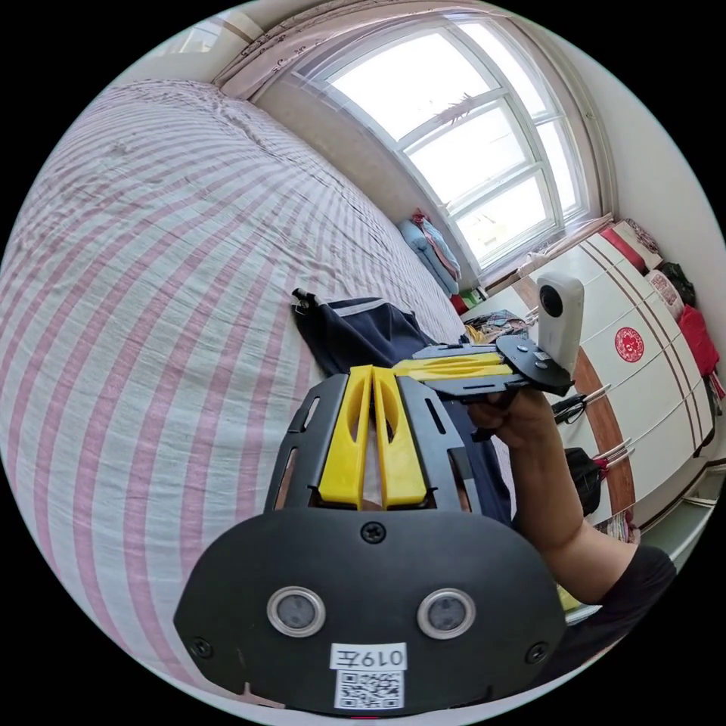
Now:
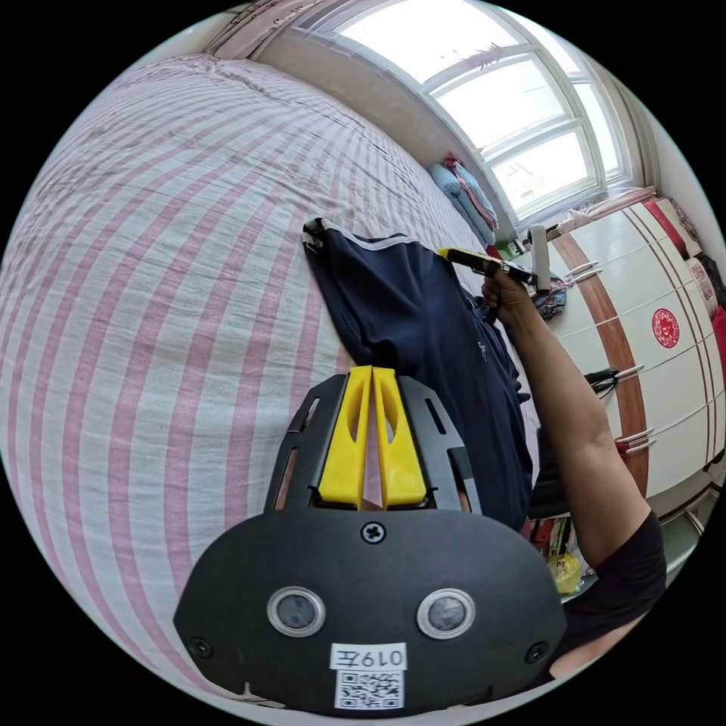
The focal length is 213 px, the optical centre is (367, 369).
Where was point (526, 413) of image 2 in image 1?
[497, 446]
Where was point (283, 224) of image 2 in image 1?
[281, 283]
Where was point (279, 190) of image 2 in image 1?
[276, 252]
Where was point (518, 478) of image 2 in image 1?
[495, 504]
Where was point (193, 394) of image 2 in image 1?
[213, 413]
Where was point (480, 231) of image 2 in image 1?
[445, 282]
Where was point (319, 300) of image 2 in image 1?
[309, 351]
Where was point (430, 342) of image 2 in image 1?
hidden
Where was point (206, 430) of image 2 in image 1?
[223, 443]
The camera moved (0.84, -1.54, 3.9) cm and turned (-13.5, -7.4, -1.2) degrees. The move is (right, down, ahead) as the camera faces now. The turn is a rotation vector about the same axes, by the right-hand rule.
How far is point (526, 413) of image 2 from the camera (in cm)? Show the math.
Same point in image 1: (497, 446)
Lens distortion: too large to triangulate
Depth by eye ≈ 59.0 cm
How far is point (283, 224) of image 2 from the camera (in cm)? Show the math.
Same point in image 1: (281, 283)
Lens distortion: too large to triangulate
Depth by eye ≈ 15.1 cm
